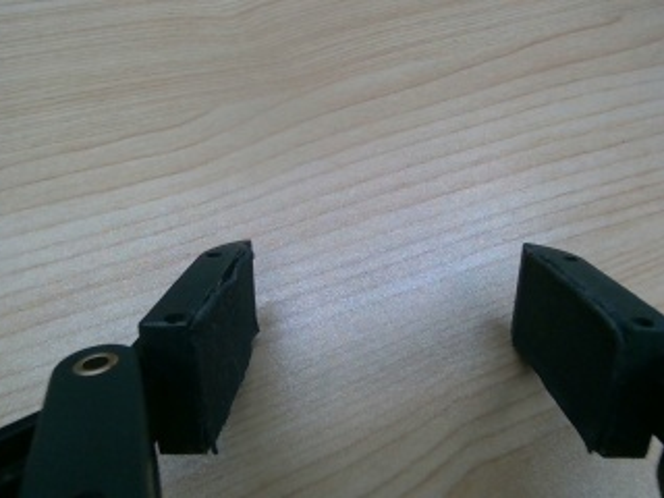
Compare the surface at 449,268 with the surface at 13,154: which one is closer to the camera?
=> the surface at 449,268
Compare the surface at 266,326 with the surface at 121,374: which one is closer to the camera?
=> the surface at 121,374
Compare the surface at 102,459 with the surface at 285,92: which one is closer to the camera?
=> the surface at 102,459
